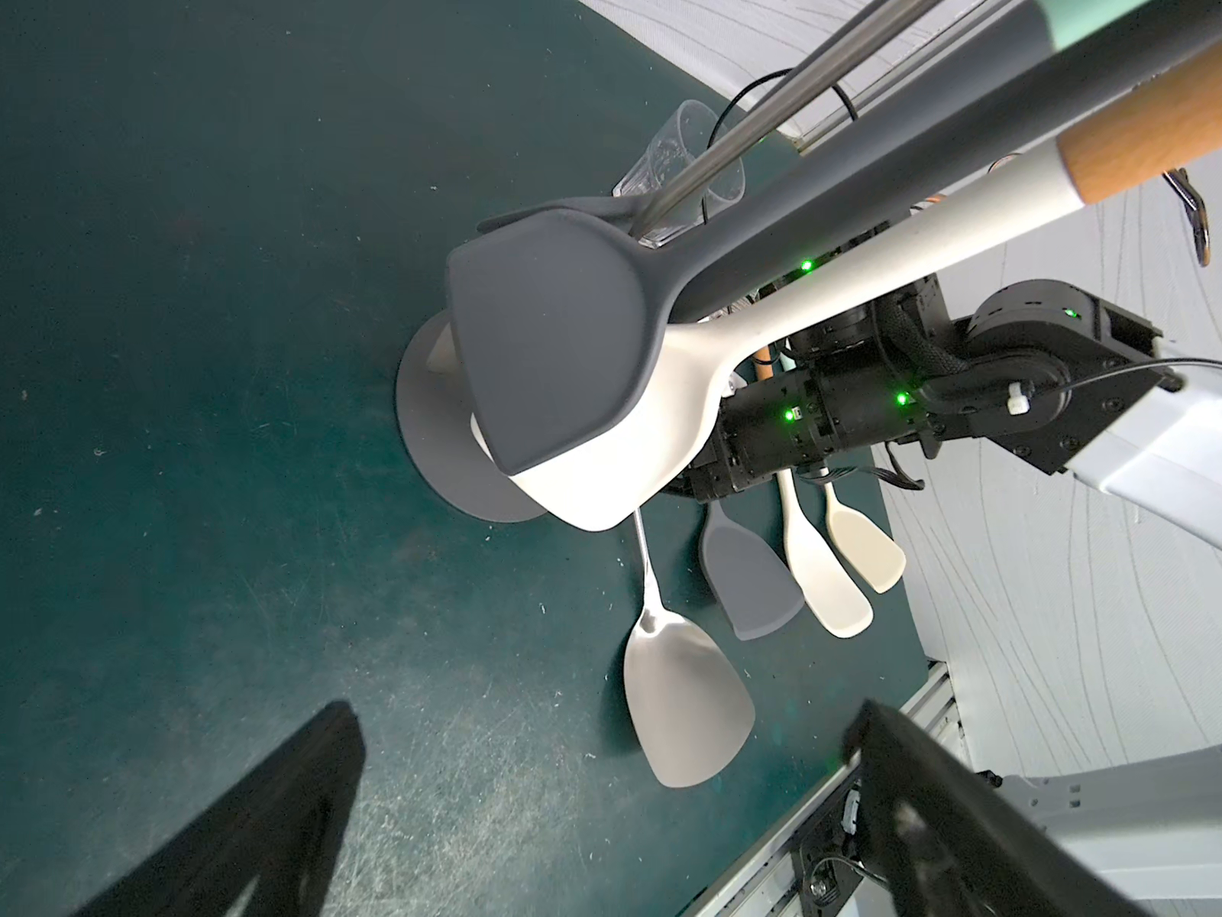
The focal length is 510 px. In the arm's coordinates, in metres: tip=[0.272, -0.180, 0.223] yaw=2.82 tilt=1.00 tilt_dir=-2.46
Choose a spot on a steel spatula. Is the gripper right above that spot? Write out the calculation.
Steel spatula: pixel (685, 698)
Spot straight below the gripper: (331, 665)
Offset right in the image: about 0.224 m
Offset up in the image: about -0.030 m
Image right, in the arm's axes = (cos(yaw), sin(yaw)) = (cos(2.82), sin(2.82)) = (-0.949, 0.316)
Image up, in the arm's axes = (-sin(yaw), cos(yaw)) = (-0.316, -0.949)
Move = offset right * image right + offset up * image up = 0.224 * (-0.949, 0.316) + (-0.030) * (-0.316, -0.949) = (-0.203, 0.099) m
Target = tip + move = (0.272, -0.180) + (-0.203, 0.099) = (0.069, -0.081) m
Distance to move = sqrt((-0.203)^2 + 0.099^2) = 0.226 m
Lined up (within 0.02 m)? 0.226 >= 0.02, so no
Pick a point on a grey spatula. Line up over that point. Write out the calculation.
Grey spatula: pixel (552, 358)
Spot straight below the gripper: (331, 665)
Offset right in the image: about 0.031 m
Offset up in the image: about 0.109 m
Image right, in the arm's axes = (cos(yaw), sin(yaw)) = (cos(2.82), sin(2.82)) = (-0.949, 0.316)
Image up, in the arm's axes = (-sin(yaw), cos(yaw)) = (-0.316, -0.949)
Move = offset right * image right + offset up * image up = 0.031 * (-0.949, 0.316) + 0.109 * (-0.316, -0.949) = (-0.064, -0.094) m
Target = tip + move = (0.272, -0.180) + (-0.064, -0.094) = (0.208, -0.274) m
Distance to move = sqrt((-0.064)^2 + (-0.094)^2) = 0.114 m
Already lined up (within 0.02 m)? 0.114 >= 0.02, so no
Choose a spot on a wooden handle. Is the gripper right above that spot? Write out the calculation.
Wooden handle: pixel (1198, 105)
Spot straight below the gripper: (331, 665)
Offset right in the image: about 0.067 m
Offset up in the image: about 0.106 m
Image right, in the arm's axes = (cos(yaw), sin(yaw)) = (cos(2.82), sin(2.82)) = (-0.949, 0.316)
Image up, in the arm's axes = (-sin(yaw), cos(yaw)) = (-0.316, -0.949)
Move = offset right * image right + offset up * image up = 0.067 * (-0.949, 0.316) + 0.106 * (-0.316, -0.949) = (-0.097, -0.079) m
Target = tip + move = (0.272, -0.180) + (-0.097, -0.079) = (0.175, -0.259) m
Distance to move = sqrt((-0.097)^2 + (-0.079)^2) = 0.125 m
Lined up (within 0.02 m)? 0.125 >= 0.02, so no
